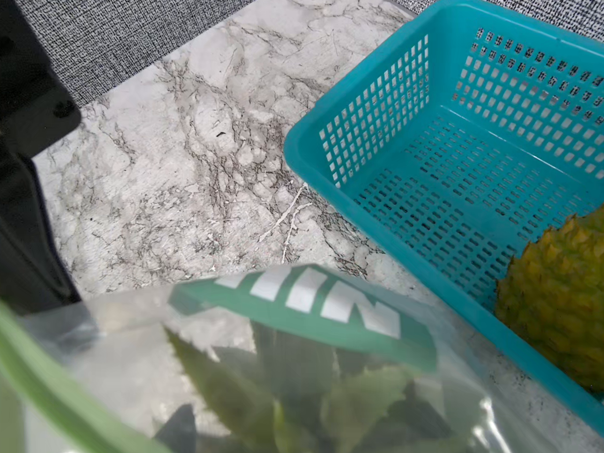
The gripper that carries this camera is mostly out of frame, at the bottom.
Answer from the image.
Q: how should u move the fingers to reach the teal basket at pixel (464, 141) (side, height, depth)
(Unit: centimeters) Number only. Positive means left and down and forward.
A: [-19.3, -2.3, 33.8]
